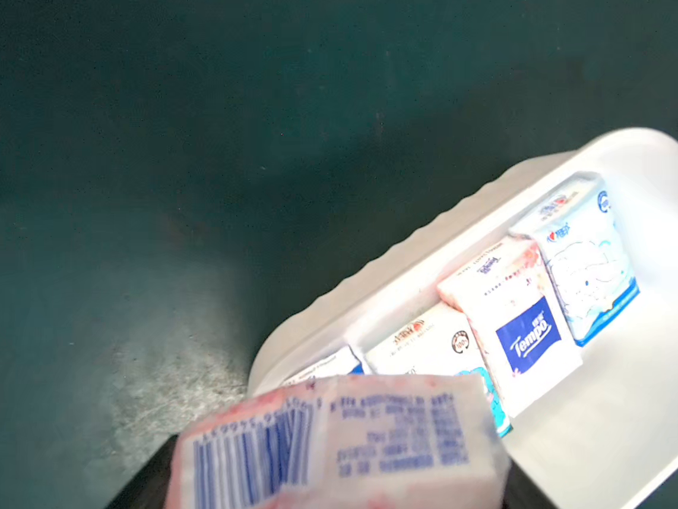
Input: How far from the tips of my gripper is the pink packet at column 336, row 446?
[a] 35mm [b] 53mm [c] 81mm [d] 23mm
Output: [a] 35mm
